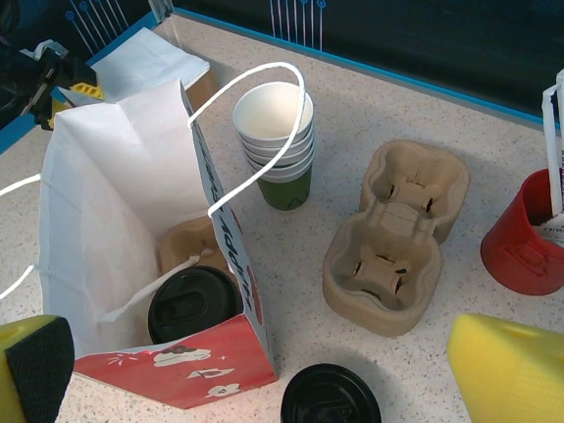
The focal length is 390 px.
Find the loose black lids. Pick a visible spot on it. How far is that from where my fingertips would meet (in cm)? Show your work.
Where the fingertips would meet: pixel (257, 334), depth: about 9.3 cm
Loose black lids: pixel (328, 400), depth: about 37.1 cm
Ahead = object depth - fingertip depth = 37.1 - 9.3 = 27.8 cm
Right of the fingertips: about 7.3 cm
Down from the fingertips: about 16.9 cm
Distance = sqrt(ahead^2 + right^2 + down^2) = sqrt(27.8^2 + 7.3^2 + 16.9^2) = 33.3 cm
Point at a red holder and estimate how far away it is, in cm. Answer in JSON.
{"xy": [525, 236], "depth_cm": 36.6}
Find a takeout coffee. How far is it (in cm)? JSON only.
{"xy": [194, 302], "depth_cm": 34.5}
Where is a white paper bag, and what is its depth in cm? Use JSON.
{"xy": [114, 197], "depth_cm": 40.1}
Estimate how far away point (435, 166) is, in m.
0.443
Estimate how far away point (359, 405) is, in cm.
36.1
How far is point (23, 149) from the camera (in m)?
0.706
